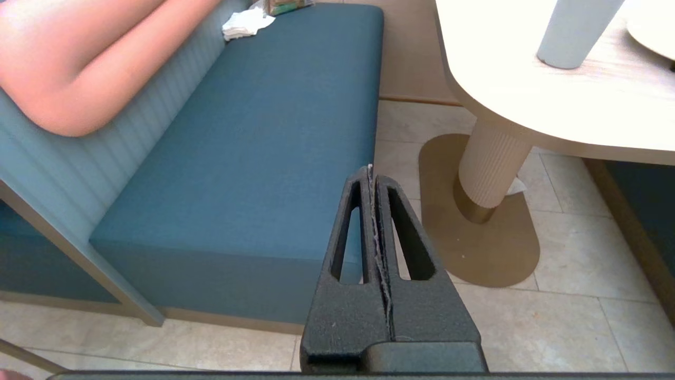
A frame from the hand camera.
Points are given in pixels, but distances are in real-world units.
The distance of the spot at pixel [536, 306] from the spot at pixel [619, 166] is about 64.1 centimetres.
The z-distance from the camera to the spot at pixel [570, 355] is 91.8 centimetres.
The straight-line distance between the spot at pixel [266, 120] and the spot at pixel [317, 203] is 29.4 centimetres.
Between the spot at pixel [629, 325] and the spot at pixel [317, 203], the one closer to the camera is the spot at pixel [317, 203].
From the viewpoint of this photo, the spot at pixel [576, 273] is 108.8 centimetres away.
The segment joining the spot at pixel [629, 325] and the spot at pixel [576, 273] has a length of 18.3 centimetres.
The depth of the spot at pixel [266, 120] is 82.1 centimetres.
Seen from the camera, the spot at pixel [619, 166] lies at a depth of 121.9 centimetres.
